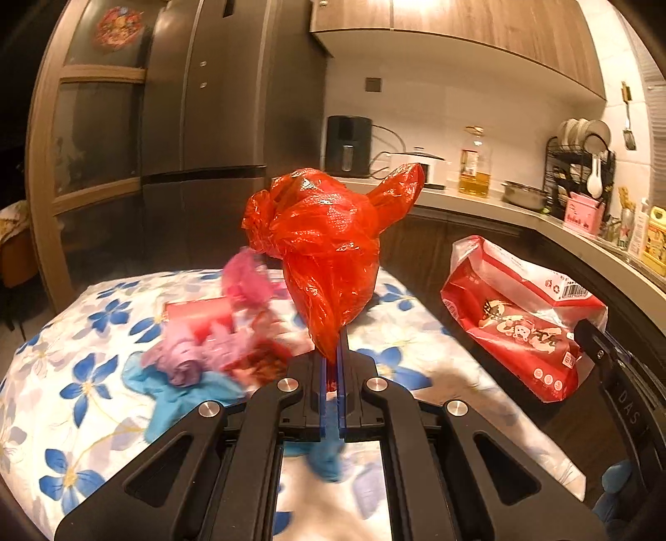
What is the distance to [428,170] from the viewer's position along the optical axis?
0.964m

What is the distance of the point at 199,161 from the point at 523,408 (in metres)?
1.131

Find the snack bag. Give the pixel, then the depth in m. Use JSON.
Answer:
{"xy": [520, 316], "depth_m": 0.158}

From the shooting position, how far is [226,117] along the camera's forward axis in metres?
0.727

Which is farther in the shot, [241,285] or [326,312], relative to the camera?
[241,285]

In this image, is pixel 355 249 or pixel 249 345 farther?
pixel 249 345

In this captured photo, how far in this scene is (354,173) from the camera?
43.52 inches

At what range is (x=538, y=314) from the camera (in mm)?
153

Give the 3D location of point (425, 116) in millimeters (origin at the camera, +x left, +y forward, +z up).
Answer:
(-505, 1129, 838)

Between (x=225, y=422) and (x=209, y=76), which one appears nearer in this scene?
(x=225, y=422)

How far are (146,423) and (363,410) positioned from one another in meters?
0.235

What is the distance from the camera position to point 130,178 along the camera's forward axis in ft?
3.065

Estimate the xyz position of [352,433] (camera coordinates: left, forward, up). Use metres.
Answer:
(-0.006, 0.065, -0.047)

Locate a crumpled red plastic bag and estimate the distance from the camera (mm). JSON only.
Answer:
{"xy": [329, 246], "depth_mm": 110}

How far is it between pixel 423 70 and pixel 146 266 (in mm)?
1857

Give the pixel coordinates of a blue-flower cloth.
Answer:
(83, 375)

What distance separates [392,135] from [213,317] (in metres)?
1.303

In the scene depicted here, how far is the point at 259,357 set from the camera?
21.9 cm

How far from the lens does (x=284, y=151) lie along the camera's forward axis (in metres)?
0.949

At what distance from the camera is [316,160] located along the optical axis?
1.302 meters
